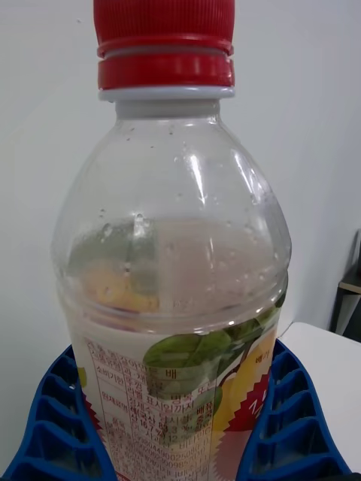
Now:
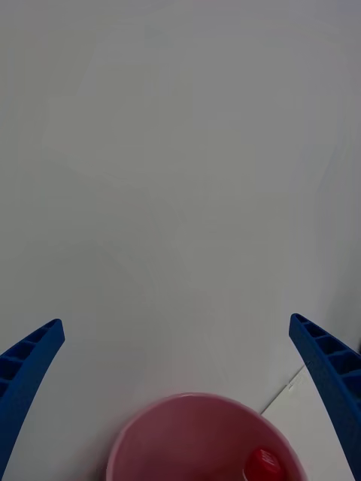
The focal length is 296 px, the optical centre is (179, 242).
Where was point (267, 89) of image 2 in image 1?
[255, 101]
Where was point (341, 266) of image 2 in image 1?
[317, 241]
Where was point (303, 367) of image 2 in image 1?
[287, 330]
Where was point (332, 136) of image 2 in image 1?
[307, 131]
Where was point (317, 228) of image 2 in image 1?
[296, 211]
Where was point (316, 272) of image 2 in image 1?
[296, 248]
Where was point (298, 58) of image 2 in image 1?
[278, 71]
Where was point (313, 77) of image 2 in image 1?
[290, 84]
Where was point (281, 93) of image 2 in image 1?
[266, 103]
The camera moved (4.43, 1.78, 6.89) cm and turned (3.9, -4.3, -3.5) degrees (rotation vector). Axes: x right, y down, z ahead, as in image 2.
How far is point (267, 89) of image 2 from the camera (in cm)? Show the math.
Same point in image 1: (255, 101)
Lens distortion: small
With the camera's turn undone = (255, 101) rotated by (-3.9, 4.3, 3.5) degrees = (284, 128)
Disparity in y = 128 - 89 = 39 px
Pixels from centre = 128 - 242 = -114 px
Depth = (focal length * move down - pixels from centre * move ahead) / disparity = (296 * 1.78 - (-114) * 6.89) / 39 = (526.88 - (-785.46)) / 39 = 1312.34 / 39 = 33.6 cm
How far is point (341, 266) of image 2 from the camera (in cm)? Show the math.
Same point in image 1: (317, 241)
Lens distortion: small
With the camera's turn undone = (317, 241) rotated by (-3.9, 4.3, 3.5) degrees = (345, 271)
Disparity in y = 271 - 266 = 5 px, too small to triangulate
Depth by eye: about 67.8 cm
